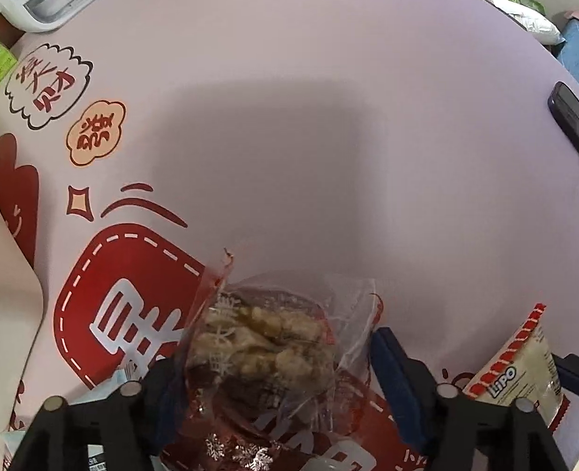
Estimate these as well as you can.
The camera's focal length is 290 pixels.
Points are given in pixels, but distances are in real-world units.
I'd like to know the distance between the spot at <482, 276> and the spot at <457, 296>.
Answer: My estimate is 19 mm.
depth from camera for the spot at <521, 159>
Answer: Around 135 mm.
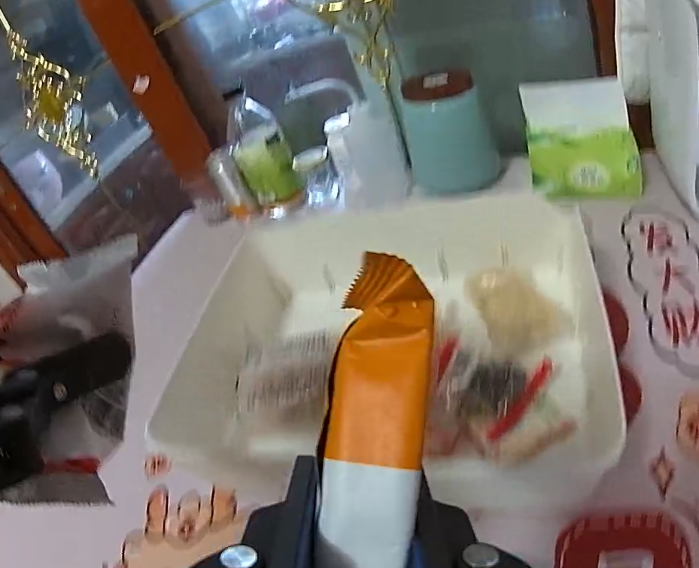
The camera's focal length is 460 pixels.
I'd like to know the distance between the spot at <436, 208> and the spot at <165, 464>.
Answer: My estimate is 343 mm.
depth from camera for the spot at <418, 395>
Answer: Around 95 mm.
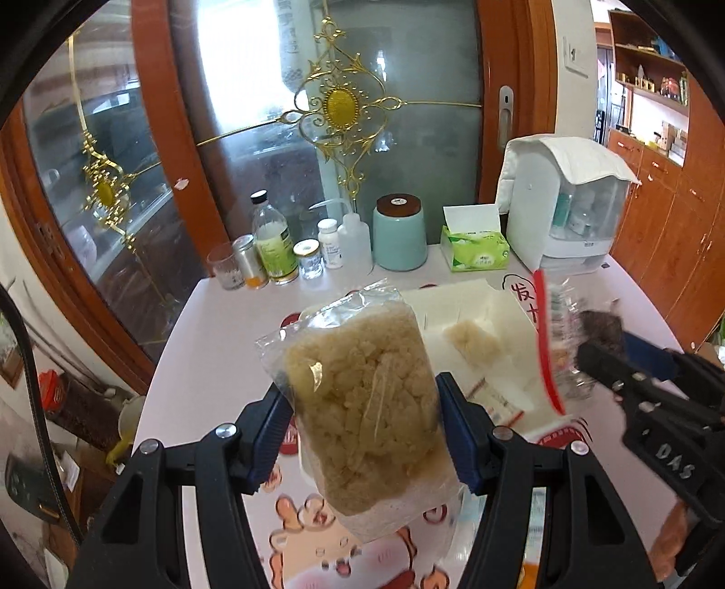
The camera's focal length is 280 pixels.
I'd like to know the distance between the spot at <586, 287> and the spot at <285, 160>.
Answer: My estimate is 709 mm.
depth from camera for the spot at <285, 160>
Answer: Around 497 mm.
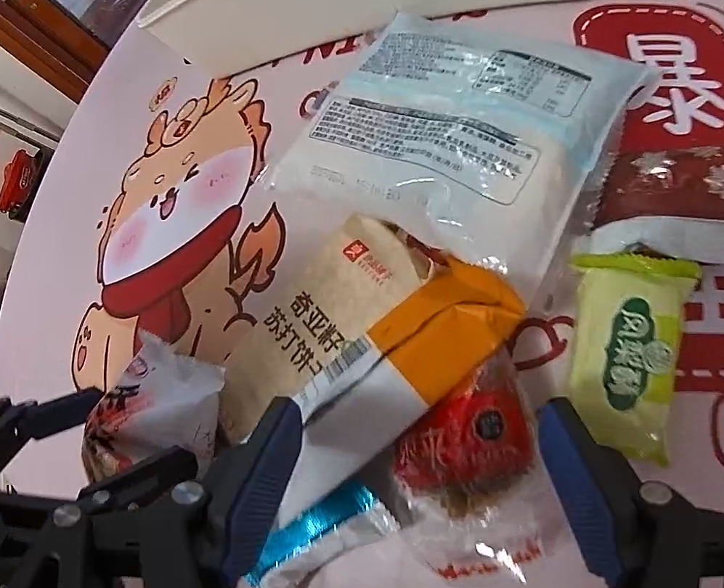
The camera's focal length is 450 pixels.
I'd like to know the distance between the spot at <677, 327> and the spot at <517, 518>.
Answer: My estimate is 84 mm.
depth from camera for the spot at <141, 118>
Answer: Around 368 mm.
